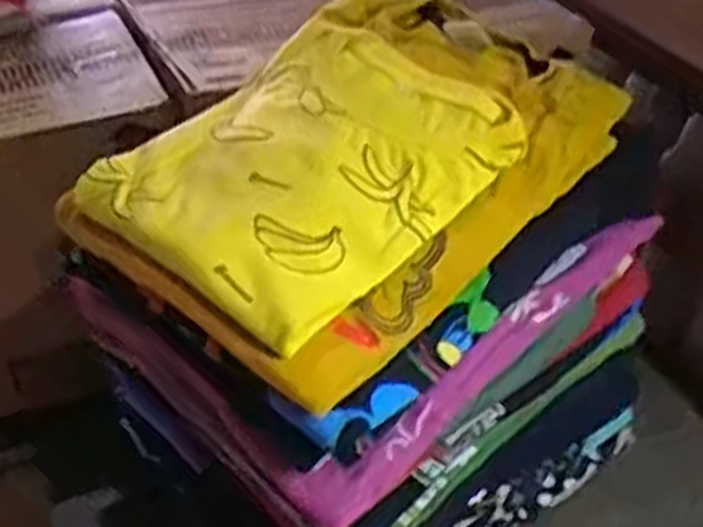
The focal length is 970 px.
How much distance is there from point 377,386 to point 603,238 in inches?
7.77

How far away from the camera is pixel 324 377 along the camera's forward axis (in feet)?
1.607

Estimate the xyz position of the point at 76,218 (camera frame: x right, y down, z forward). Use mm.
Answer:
(-164, -27, 580)

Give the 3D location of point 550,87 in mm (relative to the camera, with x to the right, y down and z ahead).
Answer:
(125, -110, 615)

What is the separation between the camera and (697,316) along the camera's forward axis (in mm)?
1268

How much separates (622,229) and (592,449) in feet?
0.850

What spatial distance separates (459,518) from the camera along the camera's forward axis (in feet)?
2.261

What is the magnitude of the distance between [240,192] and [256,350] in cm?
9.6

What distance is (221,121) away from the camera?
23.98 inches

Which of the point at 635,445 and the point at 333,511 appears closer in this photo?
the point at 333,511

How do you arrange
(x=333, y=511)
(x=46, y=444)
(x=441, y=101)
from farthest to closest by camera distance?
(x=46, y=444) → (x=441, y=101) → (x=333, y=511)

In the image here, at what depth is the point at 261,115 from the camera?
59.8 cm

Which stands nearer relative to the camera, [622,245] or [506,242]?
[506,242]

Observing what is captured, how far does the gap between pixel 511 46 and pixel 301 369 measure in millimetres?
285

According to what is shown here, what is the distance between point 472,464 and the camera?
0.650m

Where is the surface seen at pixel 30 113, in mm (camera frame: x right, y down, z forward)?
(-257, -120, 782)

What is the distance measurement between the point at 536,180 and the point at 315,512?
235mm

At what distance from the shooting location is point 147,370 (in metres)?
0.597

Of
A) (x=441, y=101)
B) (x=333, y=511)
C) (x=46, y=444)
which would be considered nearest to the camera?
(x=333, y=511)

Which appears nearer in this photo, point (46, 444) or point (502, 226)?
point (502, 226)

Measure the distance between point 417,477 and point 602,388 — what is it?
20.8 cm

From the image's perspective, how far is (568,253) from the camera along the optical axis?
60.2 centimetres

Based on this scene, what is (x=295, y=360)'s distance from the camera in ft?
1.606
